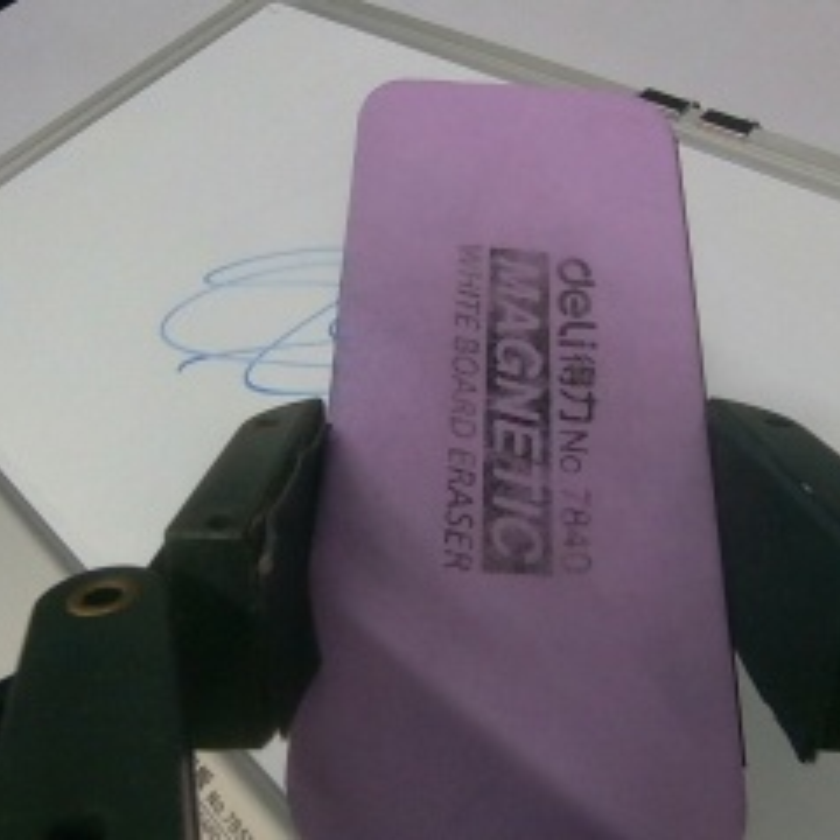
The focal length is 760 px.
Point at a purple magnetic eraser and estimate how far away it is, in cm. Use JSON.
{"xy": [516, 712], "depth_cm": 8.2}
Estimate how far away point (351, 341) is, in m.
0.099
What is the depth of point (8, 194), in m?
0.319
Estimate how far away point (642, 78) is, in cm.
29.8
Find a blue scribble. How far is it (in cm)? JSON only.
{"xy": [285, 285], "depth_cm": 26.0}
